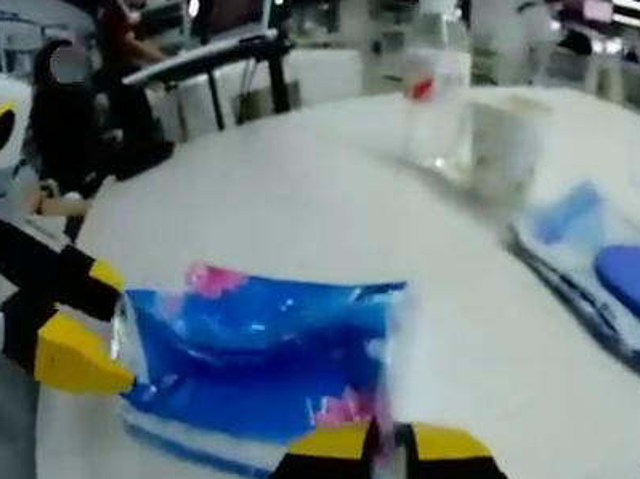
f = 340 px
Estimate the true distance between the spot at (x=493, y=80) and the tissue pack at (x=263, y=348). Use m. -> 3.764 m.
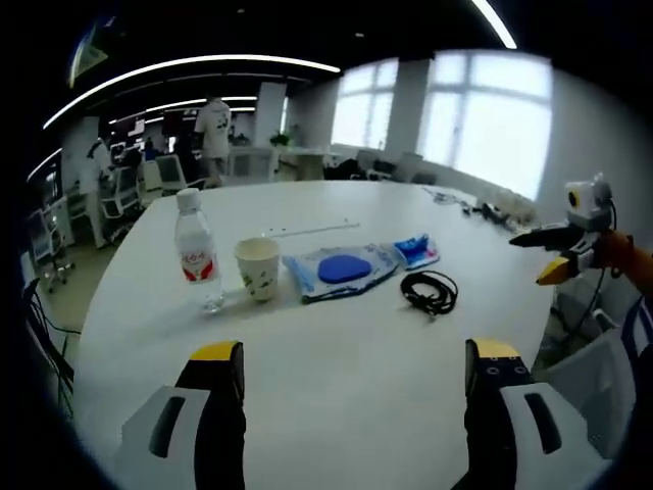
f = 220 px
Estimate the true distance between the blue lid at (x=342, y=271) and the paper cup at (x=258, y=268). Use m. -> 0.163 m.
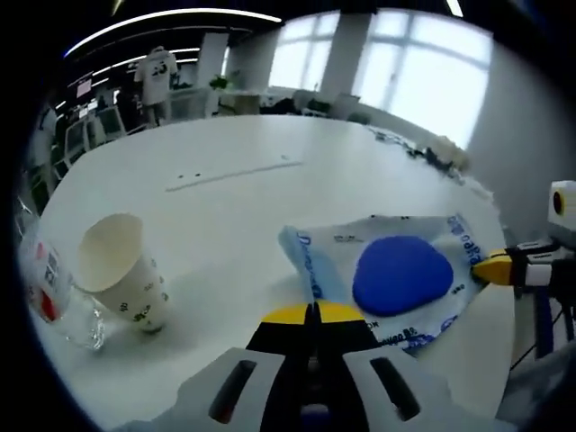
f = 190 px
Estimate the true distance between the thin strip at (x=234, y=176) and the white table at (x=270, y=153). Use m. -> 0.145 m.
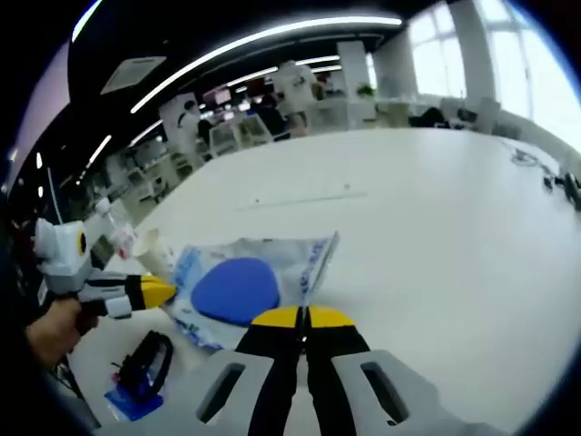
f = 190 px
Estimate the true distance between the packet at (x=306, y=258) and the spot at (x=383, y=164). Use m. -> 0.391 m.
